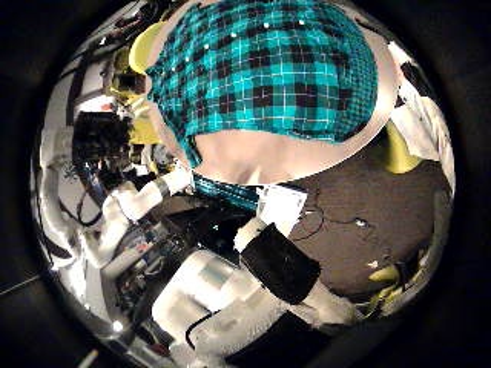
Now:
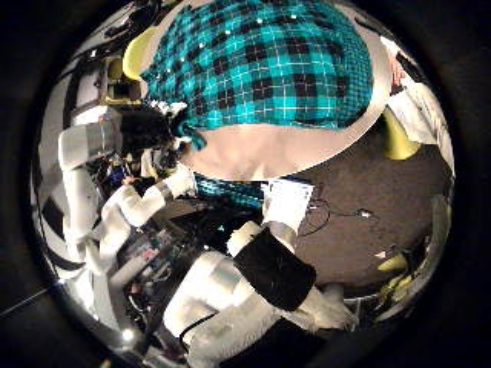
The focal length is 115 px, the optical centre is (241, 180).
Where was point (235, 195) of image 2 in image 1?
[231, 196]
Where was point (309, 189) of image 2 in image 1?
[302, 196]
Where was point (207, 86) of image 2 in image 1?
[210, 89]
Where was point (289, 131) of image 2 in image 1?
[287, 140]
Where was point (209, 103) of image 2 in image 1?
[210, 106]
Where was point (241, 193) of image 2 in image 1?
[236, 195]
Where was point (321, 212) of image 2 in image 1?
[314, 219]
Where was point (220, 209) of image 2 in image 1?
[215, 208]
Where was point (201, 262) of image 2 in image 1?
[193, 259]
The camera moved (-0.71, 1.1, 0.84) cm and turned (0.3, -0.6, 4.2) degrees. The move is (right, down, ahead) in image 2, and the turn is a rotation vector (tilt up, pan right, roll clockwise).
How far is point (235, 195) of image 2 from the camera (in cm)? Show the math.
In image 1: (231, 196)
Lens distortion: small
With the camera's turn undone = (231, 196) rotated by (-0.3, 0.6, -4.2) degrees = (233, 197)
Shift in x = 233 - 235 = -2 px, too small to triangulate
Depth by eye ~ 44.6 cm
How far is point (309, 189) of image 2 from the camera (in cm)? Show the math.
In image 1: (302, 196)
Lens distortion: too large to triangulate
Depth by eye ~ 29.1 cm
